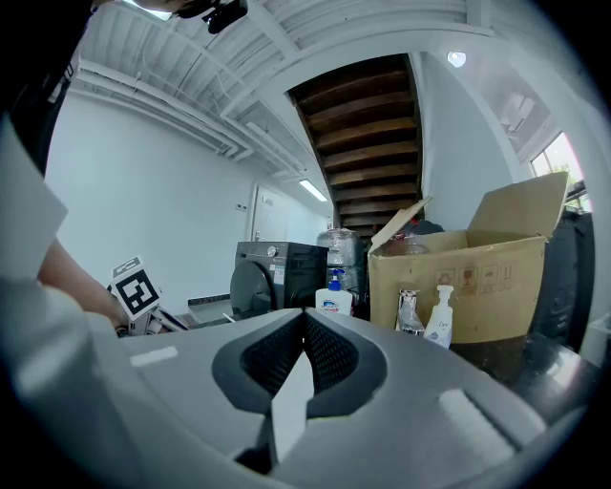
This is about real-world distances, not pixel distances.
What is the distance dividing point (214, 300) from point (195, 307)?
296 mm

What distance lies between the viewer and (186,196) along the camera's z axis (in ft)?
4.903

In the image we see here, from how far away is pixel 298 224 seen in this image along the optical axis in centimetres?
359.1

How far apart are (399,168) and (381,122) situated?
585 millimetres

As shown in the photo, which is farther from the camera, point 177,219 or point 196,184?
point 196,184

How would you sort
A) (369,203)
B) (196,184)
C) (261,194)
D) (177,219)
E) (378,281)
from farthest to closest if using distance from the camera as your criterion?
1. (261,194)
2. (369,203)
3. (196,184)
4. (177,219)
5. (378,281)

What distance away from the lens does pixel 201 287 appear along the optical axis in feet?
5.413

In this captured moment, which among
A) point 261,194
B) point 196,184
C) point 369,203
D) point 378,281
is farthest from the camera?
point 261,194

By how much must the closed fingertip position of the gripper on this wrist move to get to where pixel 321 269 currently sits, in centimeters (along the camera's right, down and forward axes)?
(12.4, 17.7, 102.8)

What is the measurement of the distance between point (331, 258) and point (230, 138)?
198.3 centimetres

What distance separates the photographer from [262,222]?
2.621 m

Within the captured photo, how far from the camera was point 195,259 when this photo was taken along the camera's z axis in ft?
5.272

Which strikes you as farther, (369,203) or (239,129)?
(369,203)

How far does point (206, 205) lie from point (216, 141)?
3.129 feet

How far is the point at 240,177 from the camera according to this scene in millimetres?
2185

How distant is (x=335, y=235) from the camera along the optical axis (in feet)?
5.228

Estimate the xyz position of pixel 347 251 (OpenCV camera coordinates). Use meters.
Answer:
(0.429, 0.113, 1.499)

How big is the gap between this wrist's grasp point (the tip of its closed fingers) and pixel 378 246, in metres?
0.353

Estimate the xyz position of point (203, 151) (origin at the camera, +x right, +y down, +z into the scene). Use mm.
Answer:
(-1467, -1281, 1607)

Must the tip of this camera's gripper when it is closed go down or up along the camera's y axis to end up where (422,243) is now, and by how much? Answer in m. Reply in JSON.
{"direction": "up", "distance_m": 0.044}

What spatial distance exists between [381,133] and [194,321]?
9.801 feet

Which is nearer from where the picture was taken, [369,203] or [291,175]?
[369,203]

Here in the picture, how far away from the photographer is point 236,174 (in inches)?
83.21

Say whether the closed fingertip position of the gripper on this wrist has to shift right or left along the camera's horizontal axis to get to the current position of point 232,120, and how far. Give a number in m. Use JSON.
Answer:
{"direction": "left", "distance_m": 0.861}

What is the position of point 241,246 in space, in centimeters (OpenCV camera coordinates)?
(-51.9, 4.6, 108.5)

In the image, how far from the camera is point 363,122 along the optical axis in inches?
50.19

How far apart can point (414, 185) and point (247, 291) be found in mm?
2191
